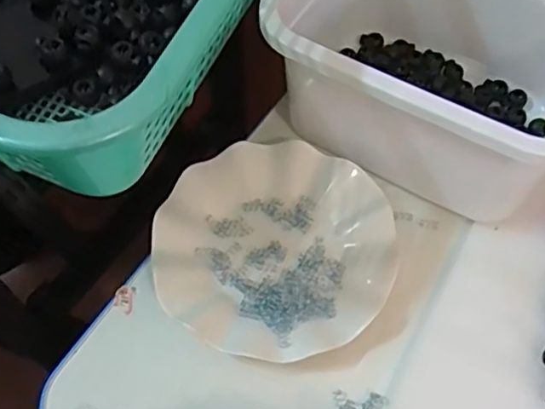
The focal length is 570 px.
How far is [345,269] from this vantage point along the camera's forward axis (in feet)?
1.436

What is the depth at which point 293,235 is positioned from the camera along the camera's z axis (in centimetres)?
45.8

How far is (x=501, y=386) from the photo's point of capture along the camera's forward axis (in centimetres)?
39.2

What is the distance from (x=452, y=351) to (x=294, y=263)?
0.137 meters

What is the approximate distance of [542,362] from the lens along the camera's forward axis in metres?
0.398

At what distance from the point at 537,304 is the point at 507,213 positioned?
7.8 cm

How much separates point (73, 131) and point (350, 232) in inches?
9.87

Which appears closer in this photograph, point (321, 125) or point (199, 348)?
point (199, 348)

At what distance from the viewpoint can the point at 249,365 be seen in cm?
39.8

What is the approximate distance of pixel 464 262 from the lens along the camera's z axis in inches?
17.67

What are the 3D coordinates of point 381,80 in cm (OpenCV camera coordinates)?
(7.2, -8.0, 38.9)

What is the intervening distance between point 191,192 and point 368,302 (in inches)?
6.53

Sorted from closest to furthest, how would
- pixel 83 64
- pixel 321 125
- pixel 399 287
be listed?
1. pixel 83 64
2. pixel 399 287
3. pixel 321 125

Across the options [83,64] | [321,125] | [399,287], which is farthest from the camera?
[321,125]

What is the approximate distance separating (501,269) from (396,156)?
123mm

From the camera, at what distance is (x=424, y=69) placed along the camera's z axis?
21.26 inches

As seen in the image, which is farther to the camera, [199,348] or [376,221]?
[376,221]

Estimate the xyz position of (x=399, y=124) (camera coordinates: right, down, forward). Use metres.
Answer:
(0.091, -0.055, 0.415)

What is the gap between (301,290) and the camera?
0.428 m

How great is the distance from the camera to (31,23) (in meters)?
0.404

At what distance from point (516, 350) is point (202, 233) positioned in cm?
25.5

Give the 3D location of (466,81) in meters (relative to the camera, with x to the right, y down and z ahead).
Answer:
(0.178, -0.109, 0.536)
